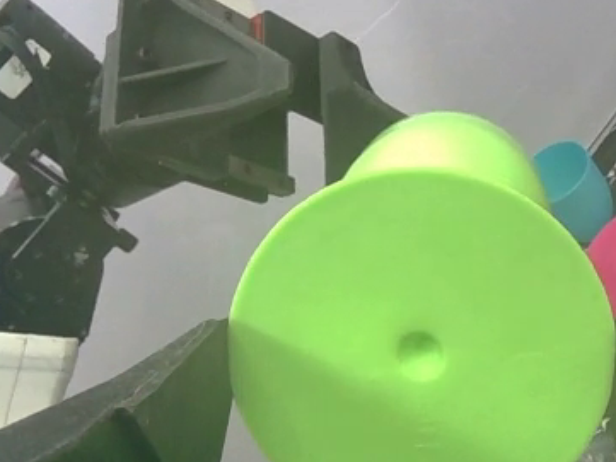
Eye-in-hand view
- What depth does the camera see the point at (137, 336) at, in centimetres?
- 81.3 centimetres.
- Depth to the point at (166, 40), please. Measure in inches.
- 12.7 inches.
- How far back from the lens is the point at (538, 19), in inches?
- 36.7 inches.
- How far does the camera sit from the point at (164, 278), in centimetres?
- 81.1 centimetres.
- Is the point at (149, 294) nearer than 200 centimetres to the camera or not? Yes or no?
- Yes.
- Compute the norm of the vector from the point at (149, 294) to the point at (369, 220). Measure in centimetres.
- 70.0 centimetres.
